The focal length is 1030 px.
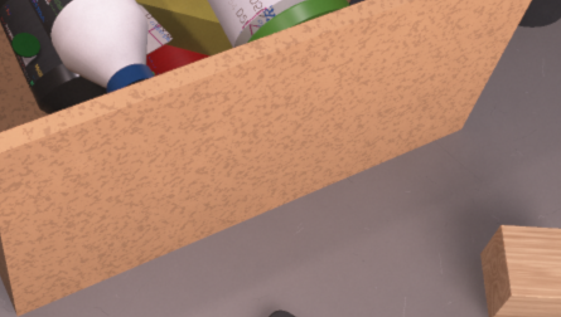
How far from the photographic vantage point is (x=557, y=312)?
0.747 metres

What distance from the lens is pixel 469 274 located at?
779 mm

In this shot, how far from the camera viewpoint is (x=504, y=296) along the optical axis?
732 millimetres

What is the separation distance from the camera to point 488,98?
2.836ft

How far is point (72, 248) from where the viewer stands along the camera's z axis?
666 mm

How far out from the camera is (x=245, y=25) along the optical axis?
2.200ft

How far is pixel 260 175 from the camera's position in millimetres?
720

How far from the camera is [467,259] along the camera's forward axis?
2.576 feet

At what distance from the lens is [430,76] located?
28.52 inches
